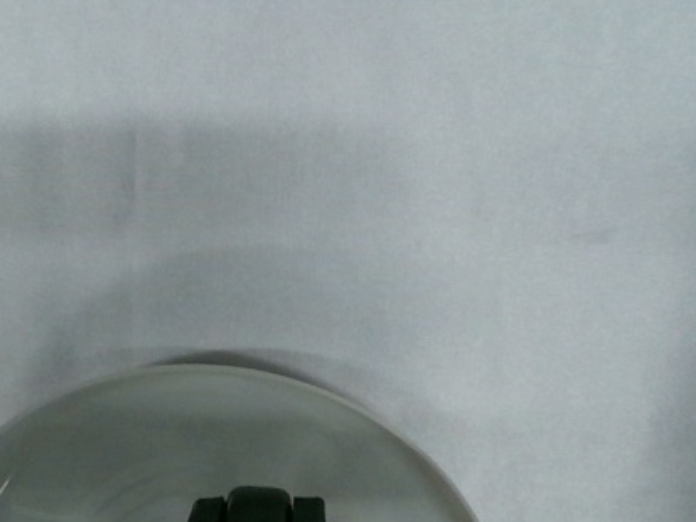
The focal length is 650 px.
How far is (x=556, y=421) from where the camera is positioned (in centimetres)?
20.7

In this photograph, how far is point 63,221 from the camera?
19.0cm

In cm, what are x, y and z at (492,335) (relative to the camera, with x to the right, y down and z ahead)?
(4.4, 2.3, 20.1)

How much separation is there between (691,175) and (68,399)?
7.51 inches

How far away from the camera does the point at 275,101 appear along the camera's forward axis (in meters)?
0.185

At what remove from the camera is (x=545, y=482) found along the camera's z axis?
0.211 metres

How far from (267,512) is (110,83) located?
0.125 metres

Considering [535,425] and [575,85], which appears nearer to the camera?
[575,85]

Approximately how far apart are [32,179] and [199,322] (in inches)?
2.55

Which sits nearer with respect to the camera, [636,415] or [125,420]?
[125,420]

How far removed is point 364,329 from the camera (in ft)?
0.653

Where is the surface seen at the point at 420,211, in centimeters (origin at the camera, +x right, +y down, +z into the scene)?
(2.1, -1.4, 19.3)

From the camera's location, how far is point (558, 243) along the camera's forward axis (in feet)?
0.643

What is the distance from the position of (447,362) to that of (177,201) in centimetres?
9.5

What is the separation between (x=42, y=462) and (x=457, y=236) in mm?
141

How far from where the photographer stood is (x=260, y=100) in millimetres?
185

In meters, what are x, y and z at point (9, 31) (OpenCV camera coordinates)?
(-0.095, -0.064, 0.178)

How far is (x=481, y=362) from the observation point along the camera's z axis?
0.664 feet

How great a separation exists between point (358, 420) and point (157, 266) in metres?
0.075

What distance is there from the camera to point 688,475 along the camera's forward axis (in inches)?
8.36
